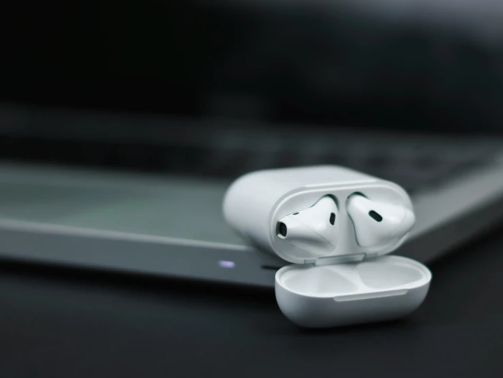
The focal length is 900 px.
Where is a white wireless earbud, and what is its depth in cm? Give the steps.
Pixel: (378, 221)
Opposite edges: (347, 213), (411, 228)
Span in the image = √((411 - 347)² + (228 - 213)²) = 66 px
Real span ≈ 1.9 cm
Depth = focal length · real span / span in the image = 900 · 1.9 / 66 = 25.9 cm
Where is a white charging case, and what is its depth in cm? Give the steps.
Pixel: (343, 266)
Opposite edges: (241, 176), (407, 313)
Span in the image = √((407 - 241)² + (313 - 176)²) = 215 px
Real span ≈ 6.4 cm
Depth = focal length · real span / span in the image = 900 · 6.4 / 215 = 26.8 cm
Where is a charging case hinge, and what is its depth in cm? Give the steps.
Pixel: (339, 259)
Opposite edges: (314, 262), (364, 256)
Span in the image = √((364 - 314)² + (262 - 256)²) = 50 px
Real span ≈ 1.5 cm
Depth = focal length · real span / span in the image = 900 · 1.5 / 50 = 27.0 cm
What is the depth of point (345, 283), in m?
0.266
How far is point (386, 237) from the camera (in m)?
0.266
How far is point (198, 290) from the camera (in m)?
0.299
